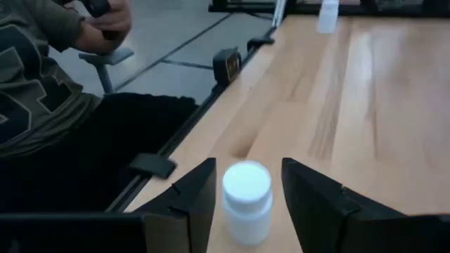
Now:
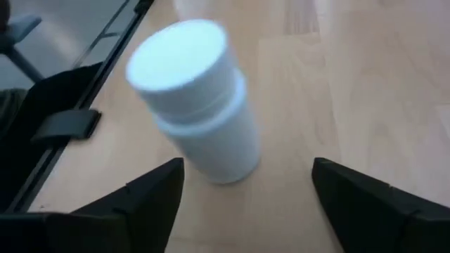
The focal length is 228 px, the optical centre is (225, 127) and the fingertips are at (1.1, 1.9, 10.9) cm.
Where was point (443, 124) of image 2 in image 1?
out of view
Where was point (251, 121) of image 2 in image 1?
[268, 219]
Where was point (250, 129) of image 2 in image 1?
[266, 223]
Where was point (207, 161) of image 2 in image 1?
[239, 231]
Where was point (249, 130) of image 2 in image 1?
[266, 224]
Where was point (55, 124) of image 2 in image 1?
[144, 161]
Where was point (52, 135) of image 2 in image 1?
[141, 169]
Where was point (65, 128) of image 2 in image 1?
[150, 166]
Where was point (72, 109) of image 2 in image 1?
[156, 154]
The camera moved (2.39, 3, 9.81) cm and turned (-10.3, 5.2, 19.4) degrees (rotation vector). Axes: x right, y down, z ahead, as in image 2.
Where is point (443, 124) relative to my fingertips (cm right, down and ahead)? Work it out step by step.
Match in image 1: out of view, so can't triangulate
Depth by eye ~ 10.9 cm
Right of the camera ~ 10.6 cm
Down from the camera ~ -0.2 cm
Offset = (right, down, depth) - fingertips = (10.6, -0.2, 10.9) - (1.1, 1.9, 10.9) = (9.5, -2.1, 0.0) cm
If I closed now, would that point be between the fingertips? no
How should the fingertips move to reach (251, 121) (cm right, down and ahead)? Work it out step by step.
Match in image 1: (268, 219)
Lens distortion: small
With the camera's turn undone = (268, 219) rotated by (10.3, -5.2, -19.4) degrees = (265, 159)
Disparity in y = 159 - 121 = 38 px
Pixels from centre = 159 - 127 = 32 px
Depth = (focal length * move down - pixels from centre * move ahead) / disparity = (228 * 3 - 32 * 9.81) / 38 = (684 - 313.92) / 38 = 370.08 / 38 = 9.7 cm
Right of the camera = (x - centre x) * depth / focal length = (251 - 225) * 9.7 / 228 = 1.1 cm
Down from the camera = (y - centre y) * depth / focal length = (121 - 127) * 9.7 / 228 = -0.3 cm
Offset = (right, down, depth) - fingertips = (1.1, -0.3, 9.7) - (1.1, 1.9, 10.9) = (0.0, -2.2, -1.2) cm
If I closed now, would that point be between the fingertips? no
